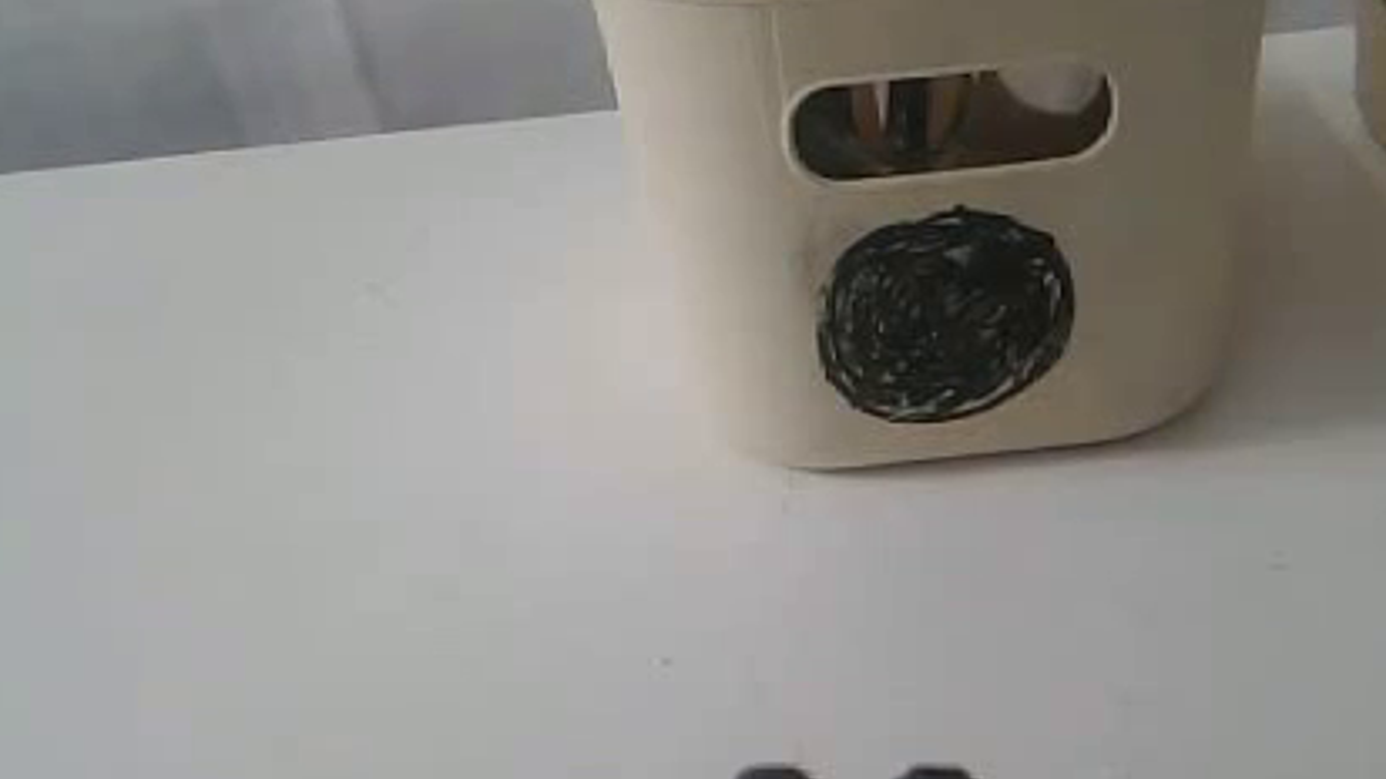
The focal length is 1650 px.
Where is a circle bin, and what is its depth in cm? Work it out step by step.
Location: (937, 320)
Edges: (628, 134), (1255, 64)
Size in pixels = √((1255 − 628)² + (134 − 64)²) = 631 px
True size ≈ 15.1 cm
Depth = focal length × true size ÷ size in pixels = 1650 × 15.1 ÷ 631 = 39.5 cm
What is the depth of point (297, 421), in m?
0.530
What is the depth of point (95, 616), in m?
0.457
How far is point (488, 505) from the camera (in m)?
0.481
